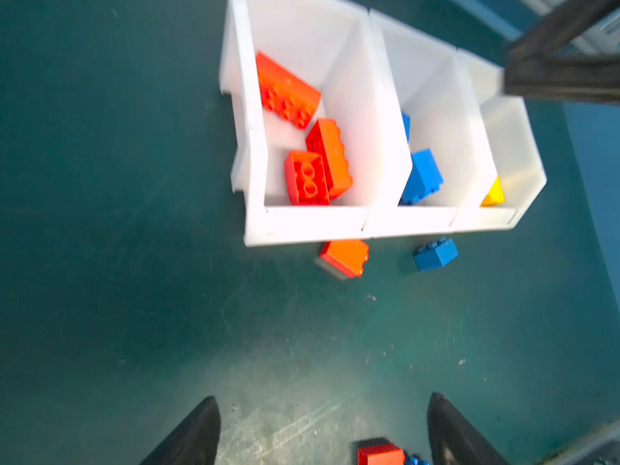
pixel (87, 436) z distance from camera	6.1 inches
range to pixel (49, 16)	8.2 inches
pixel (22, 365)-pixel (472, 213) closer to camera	pixel (22, 365)
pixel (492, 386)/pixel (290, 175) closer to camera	pixel (290, 175)
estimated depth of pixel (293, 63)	10.3 inches
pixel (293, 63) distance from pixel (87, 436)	12.2 inches
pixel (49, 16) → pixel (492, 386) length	20.7 inches
